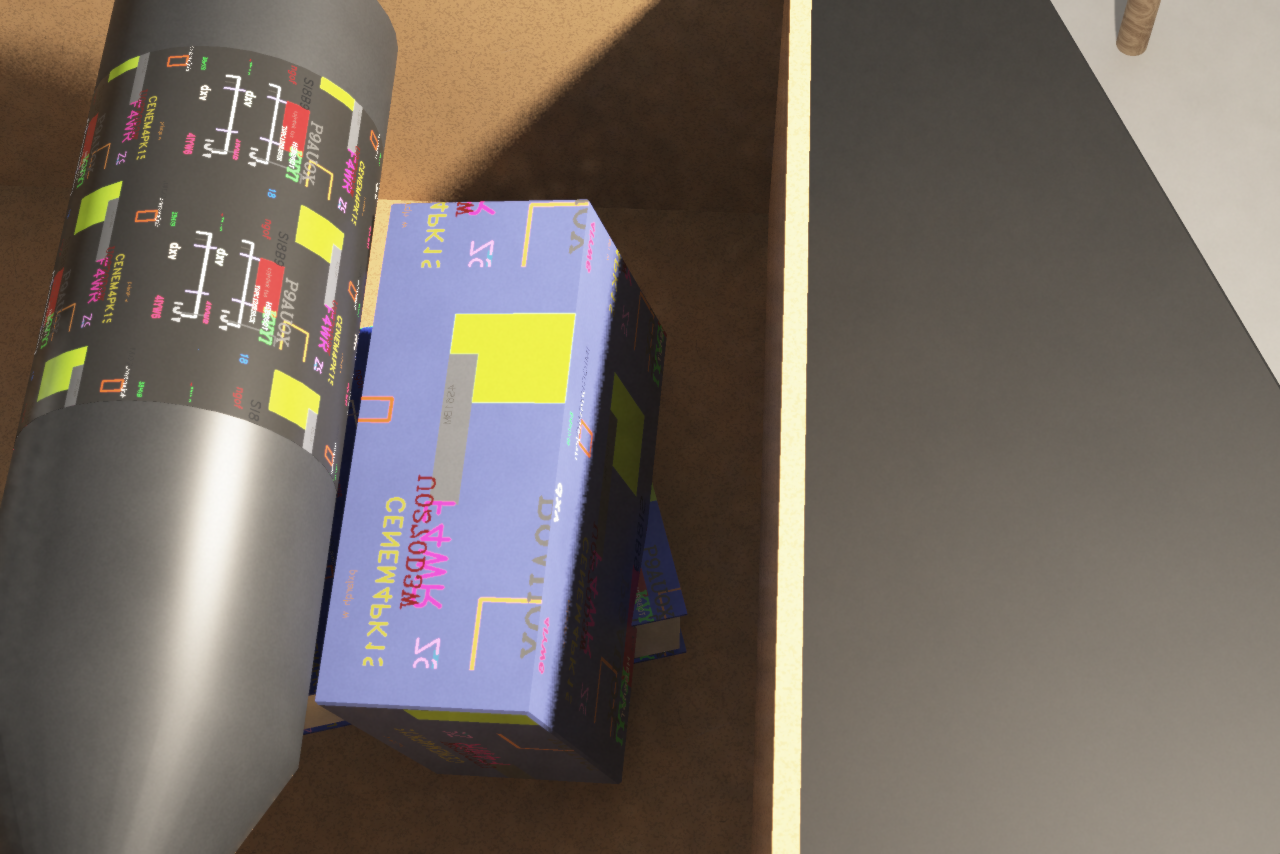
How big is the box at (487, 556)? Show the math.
True size ≈ 17.5 cm
Endpoints: (465, 774), (523, 201)
Size in the image = √((523 - 465)² + (774 - 201)²) = 576 px
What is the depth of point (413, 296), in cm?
58.0
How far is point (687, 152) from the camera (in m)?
0.72
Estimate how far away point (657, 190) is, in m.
0.74
